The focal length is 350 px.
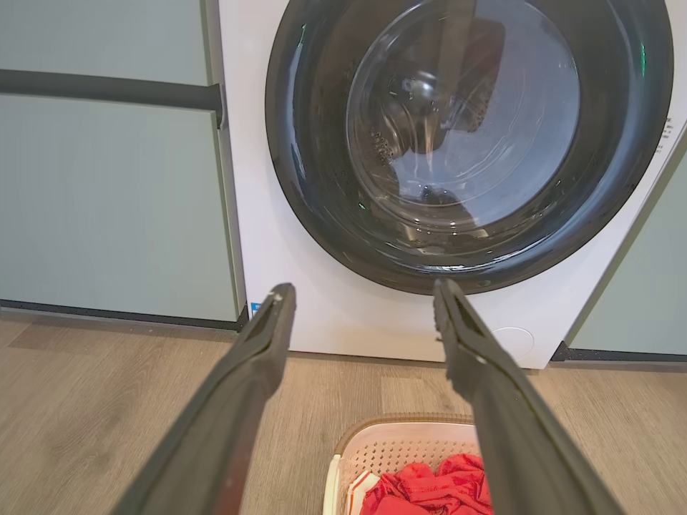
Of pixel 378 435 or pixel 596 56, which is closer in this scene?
pixel 596 56

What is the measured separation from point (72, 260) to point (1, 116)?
0.24m

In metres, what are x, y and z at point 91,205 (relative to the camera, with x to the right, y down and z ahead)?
(-0.387, -0.080, 0.563)

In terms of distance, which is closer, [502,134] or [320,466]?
[502,134]

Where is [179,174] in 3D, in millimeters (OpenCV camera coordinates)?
(-234, -119, 520)

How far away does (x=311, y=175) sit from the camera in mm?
472

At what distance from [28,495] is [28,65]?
1.940 ft

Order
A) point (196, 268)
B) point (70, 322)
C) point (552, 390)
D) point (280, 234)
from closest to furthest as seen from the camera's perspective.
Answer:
point (280, 234)
point (196, 268)
point (552, 390)
point (70, 322)

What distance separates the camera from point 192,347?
756 mm

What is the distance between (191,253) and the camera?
60.4 cm

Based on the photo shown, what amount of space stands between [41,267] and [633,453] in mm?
1126

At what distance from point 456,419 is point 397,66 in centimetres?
47.1

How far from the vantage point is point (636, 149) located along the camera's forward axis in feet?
1.33

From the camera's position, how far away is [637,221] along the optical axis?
51.5 cm

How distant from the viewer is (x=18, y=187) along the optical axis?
55.4 centimetres

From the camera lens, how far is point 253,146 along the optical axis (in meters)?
0.47

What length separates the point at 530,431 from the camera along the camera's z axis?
2.31 inches

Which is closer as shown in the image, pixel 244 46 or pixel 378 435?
pixel 244 46

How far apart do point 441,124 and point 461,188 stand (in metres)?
0.10

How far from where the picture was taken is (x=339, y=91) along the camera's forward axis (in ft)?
1.39

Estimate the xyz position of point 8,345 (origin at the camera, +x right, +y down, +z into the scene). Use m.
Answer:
(-0.680, 0.178, 0.743)

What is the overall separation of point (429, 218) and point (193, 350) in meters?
0.55

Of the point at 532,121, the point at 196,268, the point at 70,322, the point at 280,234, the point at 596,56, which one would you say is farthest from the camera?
the point at 70,322
